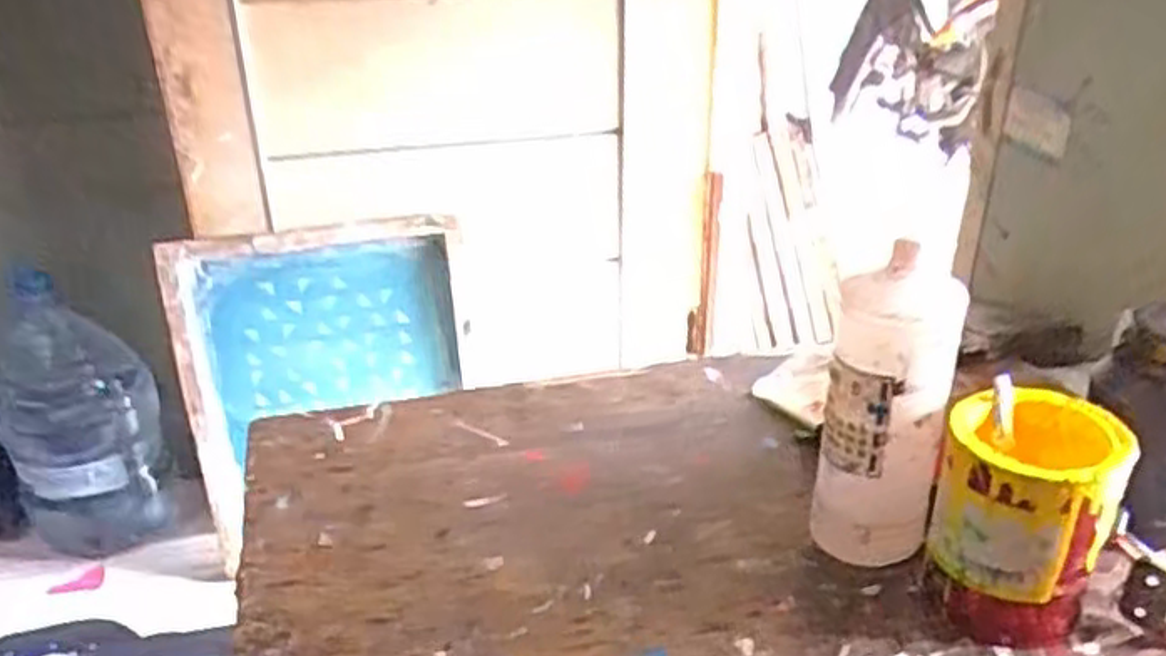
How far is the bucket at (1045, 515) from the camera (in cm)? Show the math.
Opposite edges: (1031, 386), (1031, 648)
Real span: about 17.6 cm
Span in the image = 648 - 386 = 262 px
Focal length: about 1040 px
Distance from the camera = focal length * real span / span in the image = 1040 * 17.6 / 262 = 69.9 cm
